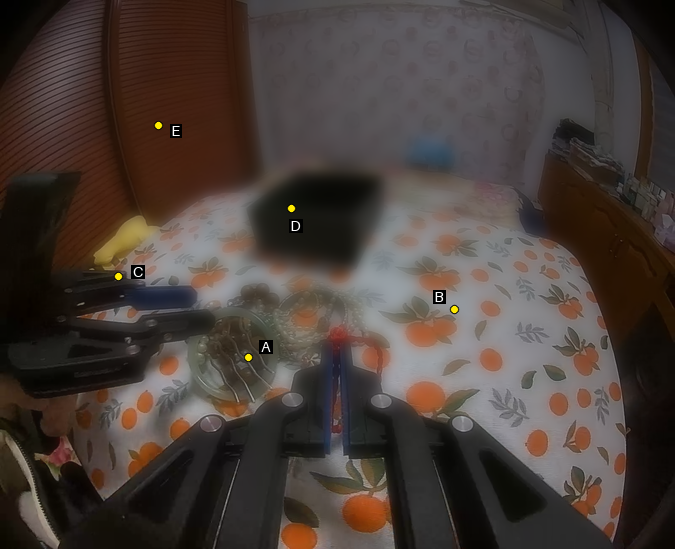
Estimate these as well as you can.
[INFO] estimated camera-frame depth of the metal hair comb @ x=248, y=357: 17.5 cm.
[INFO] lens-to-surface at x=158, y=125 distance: 68.1 cm.
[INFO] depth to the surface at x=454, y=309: 21.6 cm.
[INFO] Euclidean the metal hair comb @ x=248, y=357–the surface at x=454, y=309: 17.6 cm.
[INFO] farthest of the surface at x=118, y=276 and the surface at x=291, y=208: The surface at x=291, y=208.
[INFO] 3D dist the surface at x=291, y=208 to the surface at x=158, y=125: 86.6 cm.
